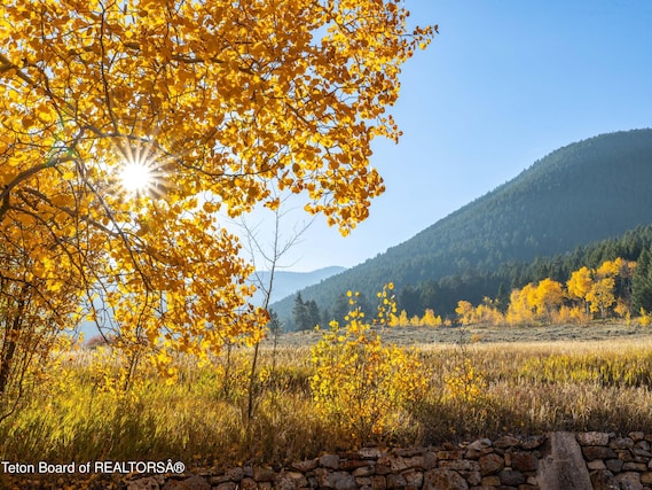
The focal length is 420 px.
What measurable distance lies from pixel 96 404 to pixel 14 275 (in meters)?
2.41

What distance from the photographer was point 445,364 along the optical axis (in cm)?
1058

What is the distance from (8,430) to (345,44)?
16.9 ft

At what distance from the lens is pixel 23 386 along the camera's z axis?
533 cm

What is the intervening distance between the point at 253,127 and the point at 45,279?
2.62 meters

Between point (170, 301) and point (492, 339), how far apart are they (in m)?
36.7

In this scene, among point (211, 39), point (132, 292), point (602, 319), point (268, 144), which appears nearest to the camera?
point (211, 39)

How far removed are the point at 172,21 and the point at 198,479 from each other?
14.9ft

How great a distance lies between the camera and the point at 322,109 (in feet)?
8.90

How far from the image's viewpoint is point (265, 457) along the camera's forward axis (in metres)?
5.09

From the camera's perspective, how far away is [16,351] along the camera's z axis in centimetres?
532

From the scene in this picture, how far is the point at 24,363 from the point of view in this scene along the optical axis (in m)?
5.22

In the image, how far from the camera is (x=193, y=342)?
3.47 metres

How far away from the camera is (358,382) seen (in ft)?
20.3

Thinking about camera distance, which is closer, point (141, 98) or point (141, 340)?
point (141, 98)

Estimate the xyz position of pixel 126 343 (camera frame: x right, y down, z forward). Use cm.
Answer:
(-175, 86, 369)

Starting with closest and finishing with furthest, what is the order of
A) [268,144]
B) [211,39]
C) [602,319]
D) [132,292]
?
1. [211,39]
2. [268,144]
3. [132,292]
4. [602,319]

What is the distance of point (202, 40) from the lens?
2.48 m

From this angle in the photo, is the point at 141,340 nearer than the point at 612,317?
Yes

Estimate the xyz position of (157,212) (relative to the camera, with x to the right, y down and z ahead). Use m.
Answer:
(-1.38, -0.26, 3.44)

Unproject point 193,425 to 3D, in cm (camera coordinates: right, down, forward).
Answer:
(-167, 225, 527)

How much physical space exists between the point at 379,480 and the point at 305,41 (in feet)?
16.4
